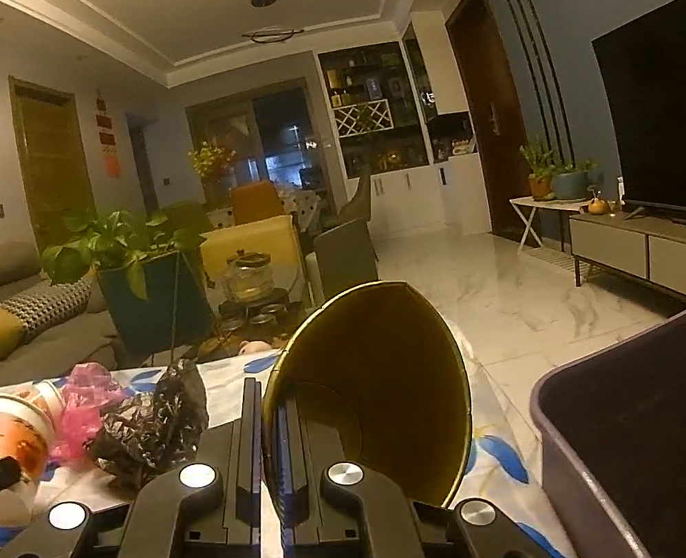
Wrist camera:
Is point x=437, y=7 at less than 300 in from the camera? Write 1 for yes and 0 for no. 1
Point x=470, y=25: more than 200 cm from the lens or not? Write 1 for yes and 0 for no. 1
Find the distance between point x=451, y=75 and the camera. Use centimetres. about 410.5 cm
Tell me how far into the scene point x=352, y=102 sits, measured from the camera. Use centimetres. about 478.6 cm
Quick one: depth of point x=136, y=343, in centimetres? about 63.1 cm
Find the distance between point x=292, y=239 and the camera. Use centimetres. about 216.3 cm
